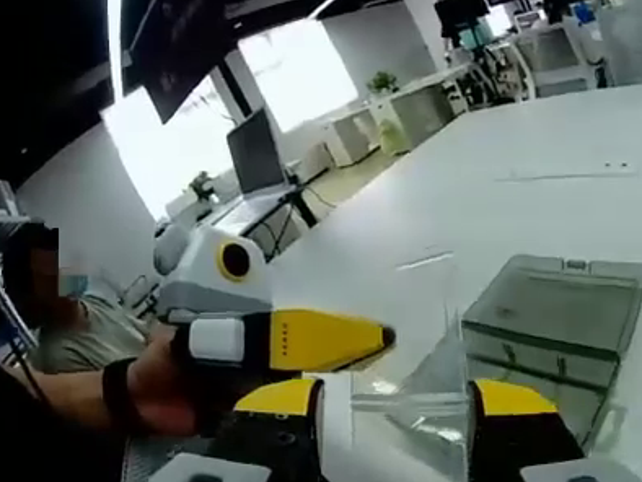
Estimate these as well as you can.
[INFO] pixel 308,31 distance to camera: 4721 mm.
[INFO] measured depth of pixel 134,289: 3093 mm.
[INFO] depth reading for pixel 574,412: 191 mm.
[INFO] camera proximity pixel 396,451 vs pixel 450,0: Pixel 396,451.
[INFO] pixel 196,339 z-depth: 156 mm.
